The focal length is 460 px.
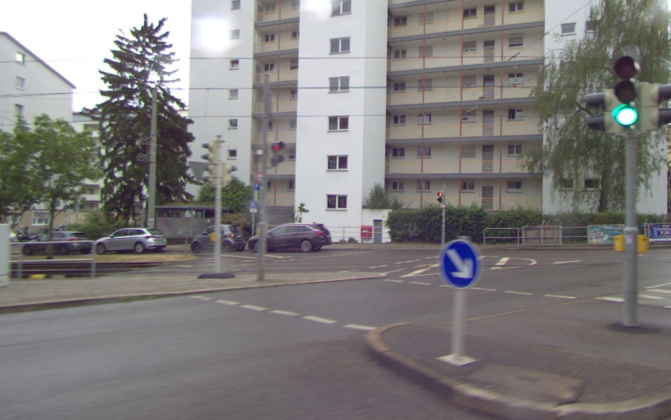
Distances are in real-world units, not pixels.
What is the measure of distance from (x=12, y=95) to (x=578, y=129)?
176ft

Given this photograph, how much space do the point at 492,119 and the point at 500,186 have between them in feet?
17.1

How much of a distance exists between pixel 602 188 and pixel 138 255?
81.0 feet

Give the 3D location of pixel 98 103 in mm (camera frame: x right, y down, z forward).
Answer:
(-18221, -7857, 35854)

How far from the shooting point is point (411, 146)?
39093mm

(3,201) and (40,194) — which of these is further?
(3,201)

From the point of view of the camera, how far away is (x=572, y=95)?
26.5m

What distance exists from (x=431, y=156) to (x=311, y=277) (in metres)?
30.4

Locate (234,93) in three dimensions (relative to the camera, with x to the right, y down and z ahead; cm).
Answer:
(-949, -1056, 4364)

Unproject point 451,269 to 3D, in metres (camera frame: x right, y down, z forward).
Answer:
(1.03, 0.51, 4.09)

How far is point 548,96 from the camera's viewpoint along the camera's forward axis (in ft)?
89.8

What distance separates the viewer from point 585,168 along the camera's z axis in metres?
32.7

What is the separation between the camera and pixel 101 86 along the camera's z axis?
34108mm

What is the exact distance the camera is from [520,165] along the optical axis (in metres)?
35.8

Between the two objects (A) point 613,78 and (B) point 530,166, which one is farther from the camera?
(B) point 530,166

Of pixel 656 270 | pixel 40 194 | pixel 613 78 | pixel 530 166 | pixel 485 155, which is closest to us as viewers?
pixel 613 78

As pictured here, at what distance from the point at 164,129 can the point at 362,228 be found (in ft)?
60.2

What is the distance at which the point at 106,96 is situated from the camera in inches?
1417

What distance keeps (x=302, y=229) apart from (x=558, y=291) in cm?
1732

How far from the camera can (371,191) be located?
32.2 m

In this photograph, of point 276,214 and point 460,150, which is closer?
point 460,150

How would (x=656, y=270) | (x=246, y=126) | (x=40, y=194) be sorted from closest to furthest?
(x=656, y=270), (x=40, y=194), (x=246, y=126)

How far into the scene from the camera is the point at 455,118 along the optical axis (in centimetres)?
3770
